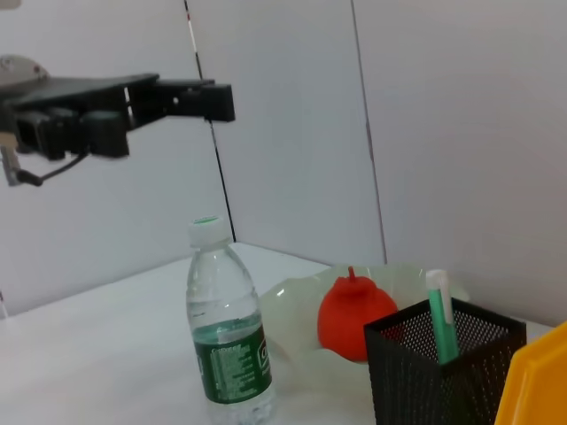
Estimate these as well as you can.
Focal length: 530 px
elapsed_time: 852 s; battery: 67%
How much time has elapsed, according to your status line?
The elapsed time is 852 s.
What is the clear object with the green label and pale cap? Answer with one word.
Bottle
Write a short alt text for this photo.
A robot gripper reaches over a white table holding a plastic bottle, a bowl with a red object in it, and a black mesh container.
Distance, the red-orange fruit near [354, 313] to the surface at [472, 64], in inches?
10.4
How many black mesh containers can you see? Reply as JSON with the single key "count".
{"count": 1}
